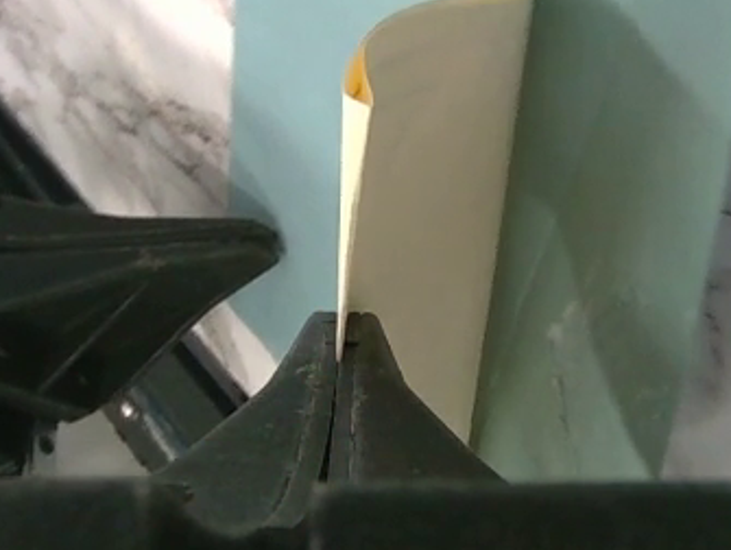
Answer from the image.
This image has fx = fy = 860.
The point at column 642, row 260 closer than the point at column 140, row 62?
Yes
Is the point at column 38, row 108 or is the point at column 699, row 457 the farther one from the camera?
The point at column 38, row 108
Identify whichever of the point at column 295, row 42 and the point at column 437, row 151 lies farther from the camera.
The point at column 295, row 42
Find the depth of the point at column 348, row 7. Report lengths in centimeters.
19.1 centimetres
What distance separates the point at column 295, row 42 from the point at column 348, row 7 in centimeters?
2.5 centimetres
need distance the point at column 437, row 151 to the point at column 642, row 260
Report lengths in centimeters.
4.3 centimetres
